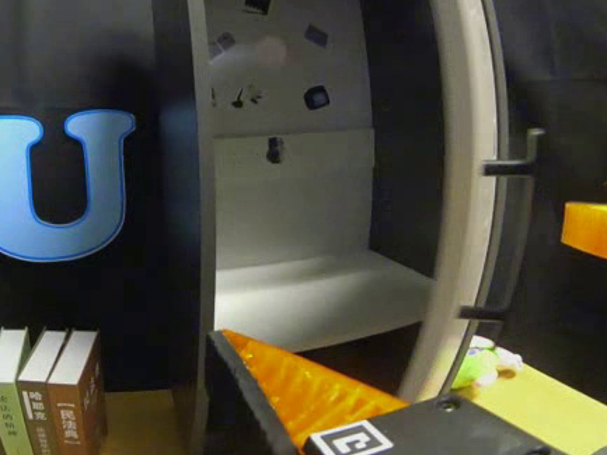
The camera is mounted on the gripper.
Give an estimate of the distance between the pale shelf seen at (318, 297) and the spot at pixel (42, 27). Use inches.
26.4 in.
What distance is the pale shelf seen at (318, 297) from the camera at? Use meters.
0.636 m.
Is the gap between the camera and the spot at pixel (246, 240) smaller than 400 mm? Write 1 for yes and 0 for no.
0
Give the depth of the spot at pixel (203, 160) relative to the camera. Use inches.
14.9 in.
